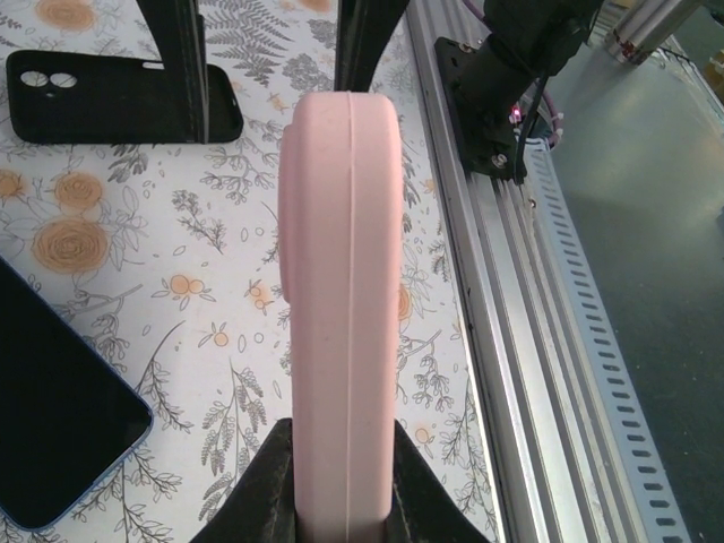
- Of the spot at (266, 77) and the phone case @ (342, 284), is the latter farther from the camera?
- no
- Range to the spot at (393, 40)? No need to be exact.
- about 54 centimetres
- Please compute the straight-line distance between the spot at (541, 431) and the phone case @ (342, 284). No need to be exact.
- about 33 centimetres
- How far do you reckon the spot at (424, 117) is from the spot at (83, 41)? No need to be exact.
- about 31 centimetres
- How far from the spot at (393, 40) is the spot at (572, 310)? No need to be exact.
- about 34 centimetres
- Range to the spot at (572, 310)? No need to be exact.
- about 42 centimetres
